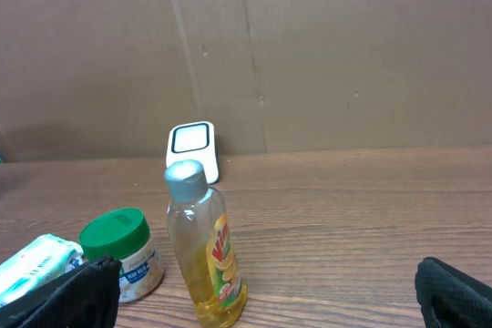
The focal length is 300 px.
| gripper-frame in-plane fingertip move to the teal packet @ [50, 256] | 243 mm left, then 152 mm down |
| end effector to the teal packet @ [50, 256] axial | 171 mm |
